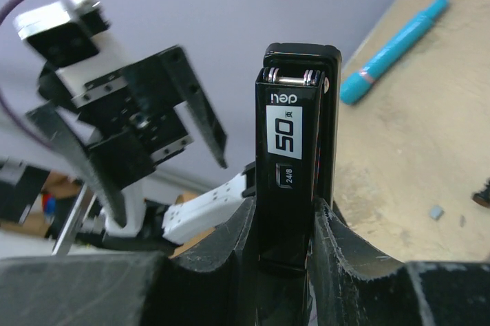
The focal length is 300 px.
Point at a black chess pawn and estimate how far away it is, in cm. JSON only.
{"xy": [483, 197], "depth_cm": 32.8}
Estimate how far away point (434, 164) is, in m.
0.41
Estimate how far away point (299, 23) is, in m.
0.65
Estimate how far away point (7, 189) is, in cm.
93.9
